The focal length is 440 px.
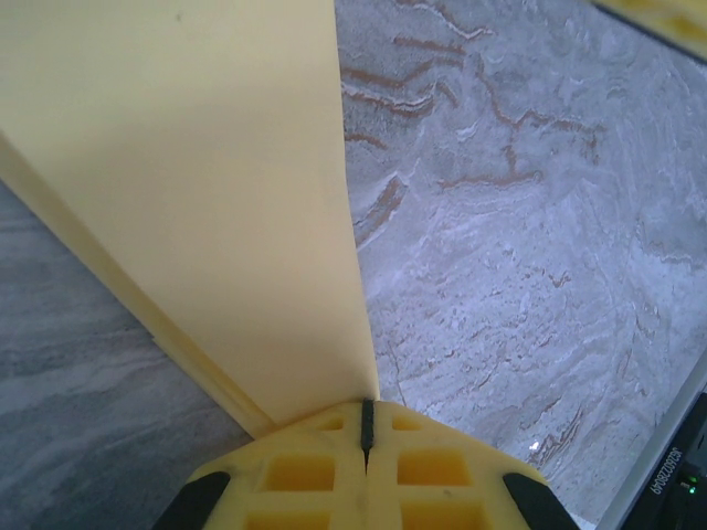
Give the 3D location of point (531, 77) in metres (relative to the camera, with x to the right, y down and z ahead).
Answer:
(0.048, -0.052, 0.119)

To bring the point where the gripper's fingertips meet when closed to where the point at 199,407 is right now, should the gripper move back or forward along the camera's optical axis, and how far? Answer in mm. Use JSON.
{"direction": "back", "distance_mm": 22}

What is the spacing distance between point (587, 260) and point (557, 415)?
6.0cm

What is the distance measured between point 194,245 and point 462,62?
75 millimetres

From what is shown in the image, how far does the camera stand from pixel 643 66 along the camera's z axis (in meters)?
0.167

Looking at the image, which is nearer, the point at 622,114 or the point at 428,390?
the point at 428,390

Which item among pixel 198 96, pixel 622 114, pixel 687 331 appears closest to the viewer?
pixel 198 96

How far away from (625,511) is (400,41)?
28.8cm

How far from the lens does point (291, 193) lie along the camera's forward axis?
7.4 cm

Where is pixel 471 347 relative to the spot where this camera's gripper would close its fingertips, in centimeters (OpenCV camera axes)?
(3.0, -1.2, 2.7)

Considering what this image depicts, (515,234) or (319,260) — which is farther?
(515,234)

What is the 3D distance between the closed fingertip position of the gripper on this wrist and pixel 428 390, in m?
0.024

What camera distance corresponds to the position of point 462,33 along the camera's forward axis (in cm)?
9.8

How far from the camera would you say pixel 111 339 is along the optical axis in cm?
6.1

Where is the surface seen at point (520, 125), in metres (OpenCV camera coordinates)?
(0.045, -0.039, 0.119)

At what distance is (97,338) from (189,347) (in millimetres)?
13

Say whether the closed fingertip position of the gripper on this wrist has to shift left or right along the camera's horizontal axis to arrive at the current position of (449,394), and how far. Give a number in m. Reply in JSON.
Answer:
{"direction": "right", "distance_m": 0.023}

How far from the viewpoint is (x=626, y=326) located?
0.652 feet

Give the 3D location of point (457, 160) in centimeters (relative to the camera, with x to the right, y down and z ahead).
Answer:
(2.4, -2.5, 10.4)

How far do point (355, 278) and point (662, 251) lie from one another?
0.657 feet

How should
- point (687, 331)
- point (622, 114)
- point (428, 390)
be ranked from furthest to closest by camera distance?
point (687, 331) → point (622, 114) → point (428, 390)

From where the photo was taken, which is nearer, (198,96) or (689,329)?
(198,96)

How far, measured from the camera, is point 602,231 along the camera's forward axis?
0.165 metres

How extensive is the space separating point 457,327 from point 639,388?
172 mm

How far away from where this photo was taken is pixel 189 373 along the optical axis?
69 mm

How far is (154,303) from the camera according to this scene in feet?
0.206

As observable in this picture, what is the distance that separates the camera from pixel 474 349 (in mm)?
121
